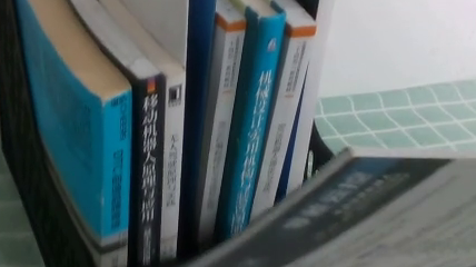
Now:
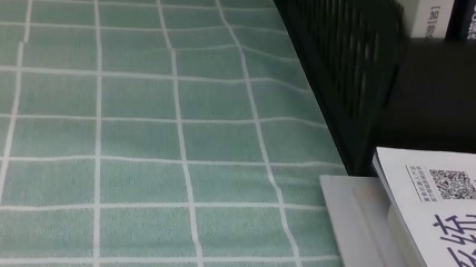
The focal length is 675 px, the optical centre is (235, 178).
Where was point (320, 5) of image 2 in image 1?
[41, 204]
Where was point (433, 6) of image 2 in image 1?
[112, 256]
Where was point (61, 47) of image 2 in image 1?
out of view
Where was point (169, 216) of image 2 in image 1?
out of view
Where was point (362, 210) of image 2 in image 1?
out of view
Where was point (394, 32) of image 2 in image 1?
out of view
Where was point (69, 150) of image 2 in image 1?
out of view
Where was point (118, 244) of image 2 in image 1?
out of view
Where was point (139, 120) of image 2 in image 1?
out of view
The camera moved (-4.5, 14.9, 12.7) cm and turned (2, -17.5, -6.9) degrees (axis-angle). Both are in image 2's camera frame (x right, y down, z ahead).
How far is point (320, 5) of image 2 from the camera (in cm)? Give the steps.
Same point in image 1: (41, 204)
Lens distortion: small
Without the rotation = (41, 204) rotated by (-2, 17.5, 6.9) degrees = (249, 216)
Disparity in y = 216 - 5 = 211 px
Pixels from centre = 216 - 178 = 38 px
Depth = (focal length · move down - pixels from centre · move ahead) / disparity = (675 · 14.9 - 38 · 12.7) / 211 = (10057.5 - 482.6) / 211 = 9574.9 / 211 = 45.4 cm
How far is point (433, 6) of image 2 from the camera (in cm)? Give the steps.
Same point in image 1: (112, 256)
Lens distortion: small
Without the rotation = (112, 256) rotated by (-2, 17.5, 6.9) degrees = (309, 276)
Disparity in y = 276 - 6 = 270 px
Pixels from centre = 276 - 178 = 98 px
Depth = (focal length · move down - pixels from centre · move ahead) / disparity = (675 · 14.9 - 98 · 12.7) / 270 = (10057.5 - 1244.6) / 270 = 8812.9 / 270 = 32.6 cm
